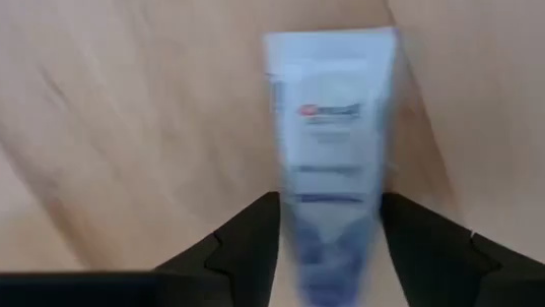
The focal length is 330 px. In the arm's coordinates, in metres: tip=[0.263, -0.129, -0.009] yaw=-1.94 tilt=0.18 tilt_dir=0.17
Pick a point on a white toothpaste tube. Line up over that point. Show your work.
White toothpaste tube: pixel (330, 138)
Going straight down, the gripper lands at: (334, 210)
Offset right in the image ≈ -0.001 m
Offset up in the image ≈ 0.025 m
Image right, in the arm's axes = (cos(yaw), sin(yaw)) = (cos(-1.94), sin(-1.94)) = (-0.361, -0.933)
Image up, in the arm's axes = (-sin(yaw), cos(yaw)) = (0.933, -0.361)
Move = offset right × image right + offset up × image up = -0.001 × (-0.361, -0.933) + 0.025 × (0.933, -0.361) = (0.024, -0.008) m
New position = tip + move = (0.263, -0.129) + (0.024, -0.008) = (0.287, -0.137) m
Distance to move = √(0.024² + (-0.008)²) = 0.025 m
Lined up before the move (within 0.02 m)? 0.025 ≥ 0.02, so no
